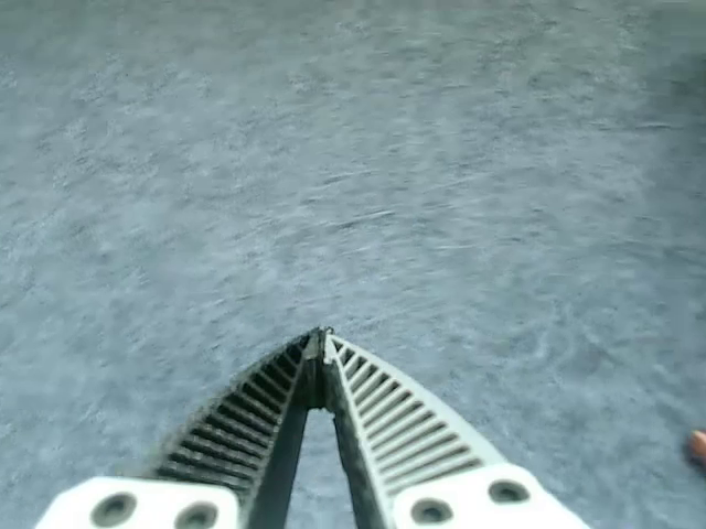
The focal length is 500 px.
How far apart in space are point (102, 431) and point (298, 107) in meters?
0.171

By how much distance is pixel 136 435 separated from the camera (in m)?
0.185

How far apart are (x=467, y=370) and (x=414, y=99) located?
0.137 meters

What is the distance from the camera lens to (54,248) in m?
0.233

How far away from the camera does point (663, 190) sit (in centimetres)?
20.4

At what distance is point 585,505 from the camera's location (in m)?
0.155

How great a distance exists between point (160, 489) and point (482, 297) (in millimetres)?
143

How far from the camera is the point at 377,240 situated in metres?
0.210

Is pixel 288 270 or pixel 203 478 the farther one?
pixel 288 270

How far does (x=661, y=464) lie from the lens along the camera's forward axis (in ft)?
0.516

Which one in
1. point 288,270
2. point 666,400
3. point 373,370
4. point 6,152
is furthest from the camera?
point 6,152

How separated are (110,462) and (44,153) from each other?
172mm

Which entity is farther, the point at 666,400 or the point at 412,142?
the point at 412,142

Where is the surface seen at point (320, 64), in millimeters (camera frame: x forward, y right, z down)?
(267, -18, -107)

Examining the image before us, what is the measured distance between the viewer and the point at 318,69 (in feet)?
0.869

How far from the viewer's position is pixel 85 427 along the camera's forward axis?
190 millimetres

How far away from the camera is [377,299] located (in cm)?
19.7

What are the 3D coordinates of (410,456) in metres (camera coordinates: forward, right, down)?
(0.087, 0.010, 0.034)

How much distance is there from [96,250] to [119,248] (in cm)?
1.1

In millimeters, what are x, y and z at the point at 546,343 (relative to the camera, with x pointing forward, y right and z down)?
(180, 70, 28)

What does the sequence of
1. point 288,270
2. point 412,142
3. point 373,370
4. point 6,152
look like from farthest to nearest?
point 6,152 → point 412,142 → point 288,270 → point 373,370

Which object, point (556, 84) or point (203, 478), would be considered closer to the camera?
point (203, 478)

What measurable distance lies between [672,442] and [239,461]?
0.145m
